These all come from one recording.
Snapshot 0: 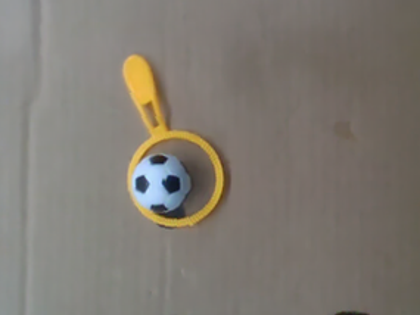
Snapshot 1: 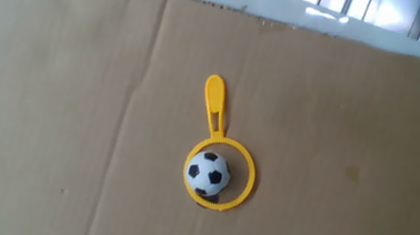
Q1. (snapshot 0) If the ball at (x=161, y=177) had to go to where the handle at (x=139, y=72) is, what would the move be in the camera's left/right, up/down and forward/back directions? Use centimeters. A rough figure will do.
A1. 2 left, 6 up, 3 forward

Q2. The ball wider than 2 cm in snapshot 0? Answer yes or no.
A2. yes

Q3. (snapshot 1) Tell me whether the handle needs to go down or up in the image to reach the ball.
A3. down

